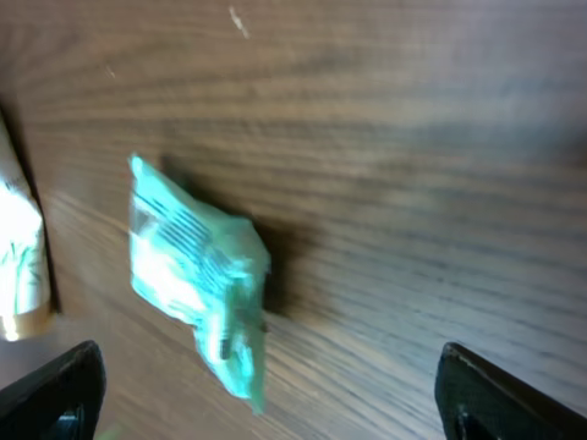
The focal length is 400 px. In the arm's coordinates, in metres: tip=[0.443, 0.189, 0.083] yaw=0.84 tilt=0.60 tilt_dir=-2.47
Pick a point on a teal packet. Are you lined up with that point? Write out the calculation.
Teal packet: pixel (199, 256)
Where the gripper would land if lowered vertically: (387, 246)
Gap right in the image ≈ -0.071 m
Gap up in the image ≈ -0.009 m
Image right, in the arm's axes = (cos(yaw), sin(yaw)) = (cos(0.84), sin(0.84)) = (0.667, 0.745)
Image up, in the arm's axes = (-sin(yaw), cos(yaw)) = (-0.745, 0.667)
Move = gap right * image right + gap up * image up = -0.071 * (0.667, 0.745) + (-0.009) * (-0.745, 0.667) = (-0.041, -0.059) m
Target = tip + move = (0.443, 0.189) + (-0.041, -0.059) = (0.402, 0.130) m
Length of the move = sqrt((-0.041)^2 + (-0.059)^2) = 0.072 m
Lined up (within 0.02 m)? 0.072 >= 0.02, so no
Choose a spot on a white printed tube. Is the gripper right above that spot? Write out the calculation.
White printed tube: pixel (0, 218)
Where the gripper would land if lowered vertically: (387, 246)
Gap right in the image ≈ -0.306 m
Gap up in the image ≈ -0.042 m, after correcting for the viewing angle (in raw pixels, the point is above the landing spot)
Image right, in the arm's axes = (cos(yaw), sin(yaw)) = (cos(0.84), sin(0.84)) = (0.667, 0.745)
Image up, in the arm's axes = (-sin(yaw), cos(yaw)) = (-0.745, 0.667)
Move = gap right * image right + gap up * image up = -0.306 * (0.667, 0.745) + (-0.042) * (-0.745, 0.667) = (-0.173, -0.256) m
Target = tip + move = (0.443, 0.189) + (-0.173, -0.256) = (0.270, -0.067) m
Length of the move = sqrt((-0.173)^2 + (-0.256)^2) = 0.309 m
Lined up (within 0.02 m)? 0.309 >= 0.02, so no
